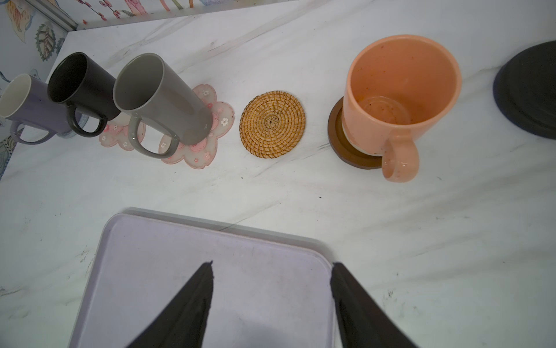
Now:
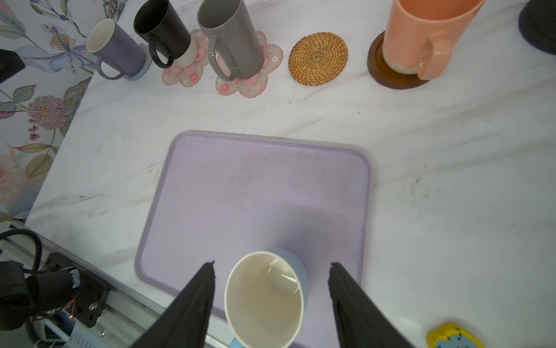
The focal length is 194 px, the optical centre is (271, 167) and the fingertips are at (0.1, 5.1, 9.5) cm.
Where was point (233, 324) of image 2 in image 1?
out of view
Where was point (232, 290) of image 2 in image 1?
out of view
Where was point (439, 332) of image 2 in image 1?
out of view
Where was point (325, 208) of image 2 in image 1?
[283, 326]
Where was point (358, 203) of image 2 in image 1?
[322, 322]
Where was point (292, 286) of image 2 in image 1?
out of view
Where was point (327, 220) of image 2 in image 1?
[286, 343]
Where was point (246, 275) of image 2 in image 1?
out of view
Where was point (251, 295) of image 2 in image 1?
out of view
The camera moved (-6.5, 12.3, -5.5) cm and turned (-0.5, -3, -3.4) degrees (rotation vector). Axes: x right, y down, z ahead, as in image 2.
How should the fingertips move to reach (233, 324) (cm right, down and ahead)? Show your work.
Same point in image 1: out of view, so can't triangulate
Depth ≈ 19.4 cm
Right of the camera ≈ -3.8 cm
Down from the camera ≈ 14.7 cm
From the fingertips = (right, down, depth) − fingertips = (-3.8, 14.7, 19.4) − (0.1, 5.1, 9.5) = (-3.9, 9.6, 9.9) cm
Between the fingers? no
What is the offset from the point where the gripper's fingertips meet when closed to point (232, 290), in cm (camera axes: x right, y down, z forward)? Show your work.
Same point in image 1: out of view, so can't triangulate
Depth ≈ 20.7 cm
Right of the camera ≈ -4.2 cm
Down from the camera ≈ 12.2 cm
From the fingertips = (right, down, depth) − fingertips = (-4.2, 12.2, 20.7) − (0.1, 5.1, 9.5) = (-4.3, 7.1, 11.2) cm
Between the fingers? no
